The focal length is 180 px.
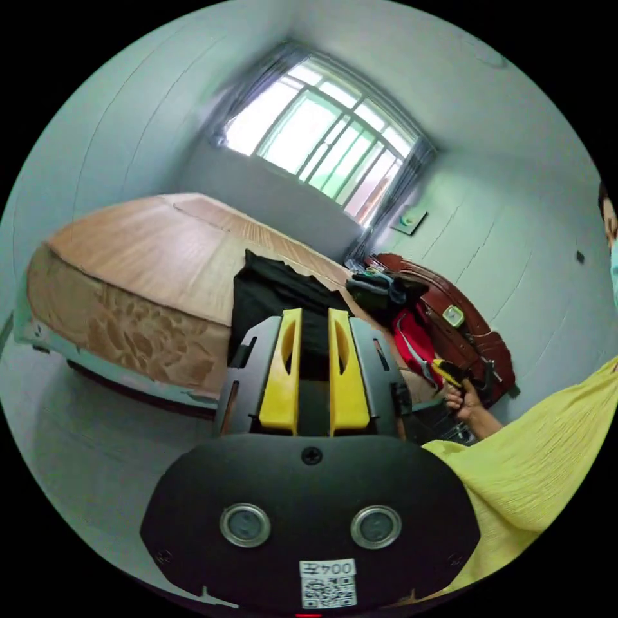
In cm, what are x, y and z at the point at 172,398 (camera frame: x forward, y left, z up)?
(38.2, 37.7, -22.7)

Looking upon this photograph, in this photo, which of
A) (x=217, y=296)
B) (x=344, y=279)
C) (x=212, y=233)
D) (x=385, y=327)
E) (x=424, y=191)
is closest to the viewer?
(x=217, y=296)

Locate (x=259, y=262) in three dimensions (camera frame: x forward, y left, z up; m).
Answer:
(0.810, 0.241, 0.245)

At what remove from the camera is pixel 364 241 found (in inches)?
108.41

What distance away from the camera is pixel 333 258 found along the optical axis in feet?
9.600

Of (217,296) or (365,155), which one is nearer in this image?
(217,296)

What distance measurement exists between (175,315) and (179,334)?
44 mm

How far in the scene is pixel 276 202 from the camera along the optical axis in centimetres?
222.2

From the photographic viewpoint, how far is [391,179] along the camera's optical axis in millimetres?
2423

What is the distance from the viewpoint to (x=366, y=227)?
273.8 cm

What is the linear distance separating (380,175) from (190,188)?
2926 mm

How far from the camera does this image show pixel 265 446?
0.156 feet

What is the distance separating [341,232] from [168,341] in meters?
2.873

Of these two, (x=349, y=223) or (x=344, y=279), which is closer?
(x=344, y=279)

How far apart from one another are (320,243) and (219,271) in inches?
94.35

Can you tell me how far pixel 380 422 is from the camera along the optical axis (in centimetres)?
6.0

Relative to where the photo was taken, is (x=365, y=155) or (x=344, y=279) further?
(x=365, y=155)

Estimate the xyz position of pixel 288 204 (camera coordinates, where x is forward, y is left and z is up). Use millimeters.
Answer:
(2281, 320, 1553)

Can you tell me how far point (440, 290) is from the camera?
165.1 centimetres

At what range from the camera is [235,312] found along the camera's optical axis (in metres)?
0.463

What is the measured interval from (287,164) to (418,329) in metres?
2.606

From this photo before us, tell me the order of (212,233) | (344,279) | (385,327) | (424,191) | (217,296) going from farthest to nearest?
1. (424,191)
2. (344,279)
3. (385,327)
4. (212,233)
5. (217,296)

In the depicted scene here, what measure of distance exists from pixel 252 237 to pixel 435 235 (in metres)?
2.211
